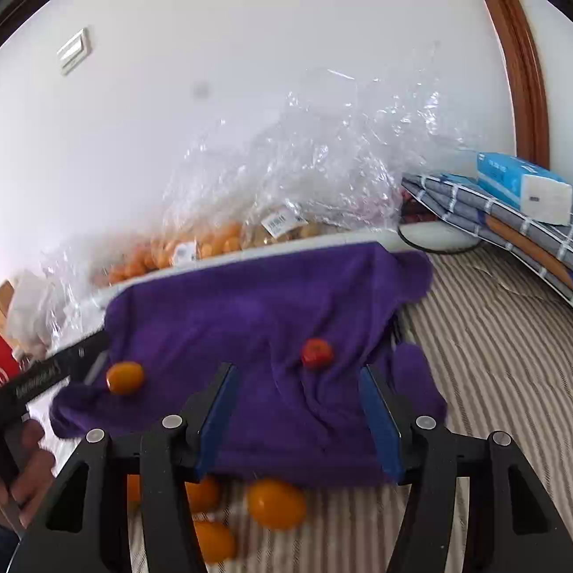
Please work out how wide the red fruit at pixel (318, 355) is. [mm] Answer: Approx. 23 millimetres.
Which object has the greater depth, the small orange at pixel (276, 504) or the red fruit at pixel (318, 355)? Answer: The red fruit.
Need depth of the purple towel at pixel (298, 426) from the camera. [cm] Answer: Approx. 16.5 centimetres.
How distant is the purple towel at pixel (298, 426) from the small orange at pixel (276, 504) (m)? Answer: Approx. 0.059 metres.
